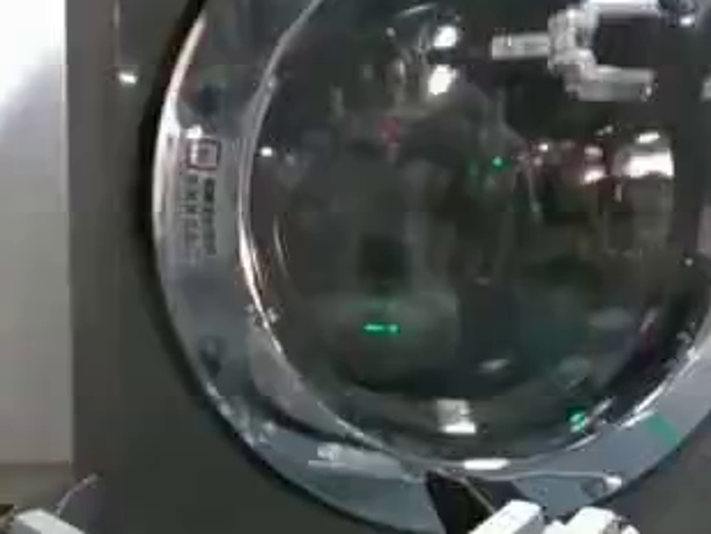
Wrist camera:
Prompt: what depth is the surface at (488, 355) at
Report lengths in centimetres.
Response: Looks like 69 centimetres.

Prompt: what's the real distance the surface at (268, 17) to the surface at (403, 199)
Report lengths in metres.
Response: The distance is about 0.19 metres.

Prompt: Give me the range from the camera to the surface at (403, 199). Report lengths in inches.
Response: I'd estimate 26 inches.

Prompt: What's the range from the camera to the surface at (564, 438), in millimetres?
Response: 663 millimetres.

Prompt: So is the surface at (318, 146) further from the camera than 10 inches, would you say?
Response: yes

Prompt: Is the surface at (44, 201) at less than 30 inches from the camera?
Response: no

